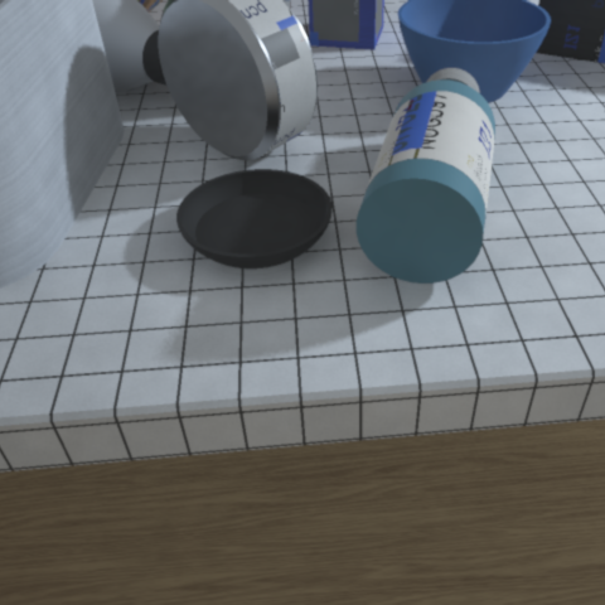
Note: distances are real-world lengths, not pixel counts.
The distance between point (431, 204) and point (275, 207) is 9 centimeters.
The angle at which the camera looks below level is 42 degrees.
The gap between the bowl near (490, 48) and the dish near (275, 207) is 12 centimeters.
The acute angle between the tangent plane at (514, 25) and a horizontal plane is 69 degrees.
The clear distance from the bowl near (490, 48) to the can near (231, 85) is 8 centimeters.
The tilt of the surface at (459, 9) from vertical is 18 degrees.
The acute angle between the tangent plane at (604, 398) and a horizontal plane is 90 degrees.
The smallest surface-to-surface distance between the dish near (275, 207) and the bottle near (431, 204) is 2 centimeters.
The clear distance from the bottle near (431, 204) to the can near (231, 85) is 4 centimeters.
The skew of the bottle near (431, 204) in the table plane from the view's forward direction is 18 degrees.
